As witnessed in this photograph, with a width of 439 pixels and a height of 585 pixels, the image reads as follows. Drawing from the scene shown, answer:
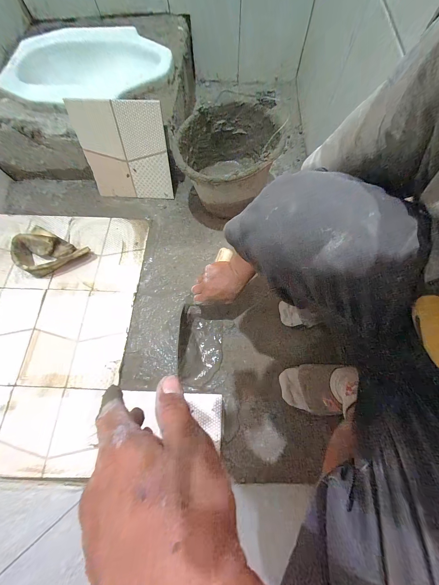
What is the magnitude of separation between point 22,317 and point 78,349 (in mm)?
192

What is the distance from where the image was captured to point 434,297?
214mm

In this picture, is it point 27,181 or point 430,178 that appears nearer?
point 430,178

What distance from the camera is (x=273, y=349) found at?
0.55m

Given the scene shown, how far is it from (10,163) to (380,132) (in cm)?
101.6

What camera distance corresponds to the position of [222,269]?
1.495 feet

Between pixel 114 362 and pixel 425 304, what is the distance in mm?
594

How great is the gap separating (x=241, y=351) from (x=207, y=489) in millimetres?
455

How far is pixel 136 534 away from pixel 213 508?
3.2 centimetres

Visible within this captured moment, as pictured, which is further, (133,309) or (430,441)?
(133,309)

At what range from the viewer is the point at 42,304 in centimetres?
59.6

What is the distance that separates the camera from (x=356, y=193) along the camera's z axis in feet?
0.63

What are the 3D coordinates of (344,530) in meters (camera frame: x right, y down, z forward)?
(0.091, 0.173, 0.158)

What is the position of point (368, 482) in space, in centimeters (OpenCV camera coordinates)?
(12.5, 16.0, 18.2)

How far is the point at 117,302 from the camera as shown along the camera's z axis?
1.953ft

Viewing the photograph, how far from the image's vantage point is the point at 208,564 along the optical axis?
0.08 metres

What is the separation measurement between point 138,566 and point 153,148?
0.78 m

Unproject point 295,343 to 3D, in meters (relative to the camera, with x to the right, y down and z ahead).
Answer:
(0.189, 0.128, 0.539)

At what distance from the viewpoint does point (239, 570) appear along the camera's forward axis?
82 mm

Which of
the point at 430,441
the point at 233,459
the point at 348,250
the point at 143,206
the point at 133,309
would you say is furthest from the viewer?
the point at 143,206

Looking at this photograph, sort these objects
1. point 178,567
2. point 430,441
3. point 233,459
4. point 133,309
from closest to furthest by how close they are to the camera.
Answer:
point 178,567
point 430,441
point 233,459
point 133,309

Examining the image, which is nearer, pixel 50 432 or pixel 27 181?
pixel 50 432

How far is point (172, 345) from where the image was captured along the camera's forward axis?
556 mm
